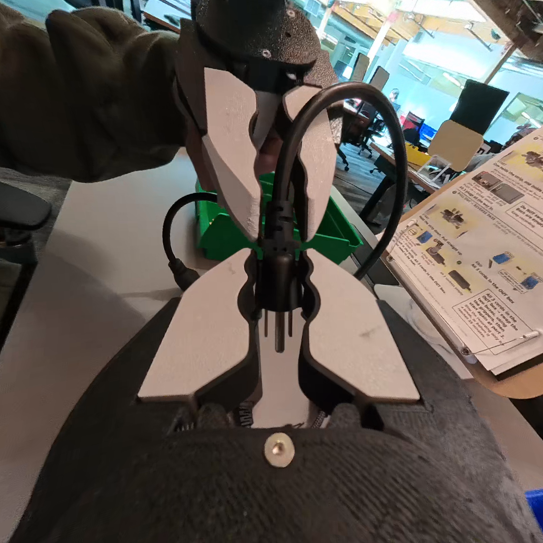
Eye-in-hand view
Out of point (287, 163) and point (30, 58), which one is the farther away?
Of point (287, 163) and point (30, 58), the one with the larger depth is point (30, 58).

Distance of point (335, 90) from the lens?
Point (335, 90) sits 12.4 cm from the camera.

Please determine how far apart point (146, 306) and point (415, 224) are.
In the real scene, point (146, 306) and point (415, 224) are separated by 48.6 cm, point to point.

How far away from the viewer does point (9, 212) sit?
The estimated depth of point (9, 212) from the camera is 38.1 cm.

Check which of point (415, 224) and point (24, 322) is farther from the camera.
Checking point (415, 224) against point (24, 322), the farther from the camera turns out to be point (415, 224).

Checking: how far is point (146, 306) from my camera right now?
The distance from the camera to point (146, 306) is 34.6 cm.

